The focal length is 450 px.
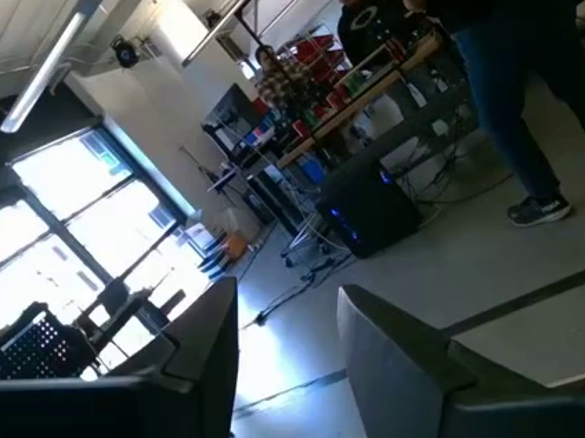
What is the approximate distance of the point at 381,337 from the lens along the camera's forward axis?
8.1 centimetres

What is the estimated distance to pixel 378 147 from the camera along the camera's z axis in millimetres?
2697

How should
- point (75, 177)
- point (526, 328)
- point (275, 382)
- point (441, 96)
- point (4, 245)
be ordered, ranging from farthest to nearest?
point (75, 177), point (4, 245), point (441, 96), point (275, 382), point (526, 328)

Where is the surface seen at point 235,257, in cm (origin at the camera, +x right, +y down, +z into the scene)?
(-58.0, 39.0, 449.5)

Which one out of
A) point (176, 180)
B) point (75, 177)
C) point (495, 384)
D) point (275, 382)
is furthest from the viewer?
point (176, 180)

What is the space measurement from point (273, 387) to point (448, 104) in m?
1.840

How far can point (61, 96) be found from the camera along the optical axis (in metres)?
4.274

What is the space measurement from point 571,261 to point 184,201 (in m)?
3.524

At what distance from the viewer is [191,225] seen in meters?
4.466

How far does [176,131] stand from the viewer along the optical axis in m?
4.611

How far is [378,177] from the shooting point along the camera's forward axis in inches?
107.85

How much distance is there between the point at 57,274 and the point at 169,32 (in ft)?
8.600

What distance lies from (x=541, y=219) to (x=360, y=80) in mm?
1016

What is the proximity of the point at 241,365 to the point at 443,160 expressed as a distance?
1.973 meters

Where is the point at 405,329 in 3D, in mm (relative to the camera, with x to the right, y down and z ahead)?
(20, 20, 81)

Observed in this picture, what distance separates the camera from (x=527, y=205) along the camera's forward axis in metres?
2.064

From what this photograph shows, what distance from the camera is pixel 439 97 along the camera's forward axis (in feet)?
8.527

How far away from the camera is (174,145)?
4577mm

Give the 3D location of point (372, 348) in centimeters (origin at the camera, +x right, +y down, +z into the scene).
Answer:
(1.5, 2.4, 8.5)

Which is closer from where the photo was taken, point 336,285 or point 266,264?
point 336,285

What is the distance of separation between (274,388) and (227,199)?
2.650 m

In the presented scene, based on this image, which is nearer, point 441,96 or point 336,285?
point 441,96

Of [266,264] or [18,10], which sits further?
[266,264]
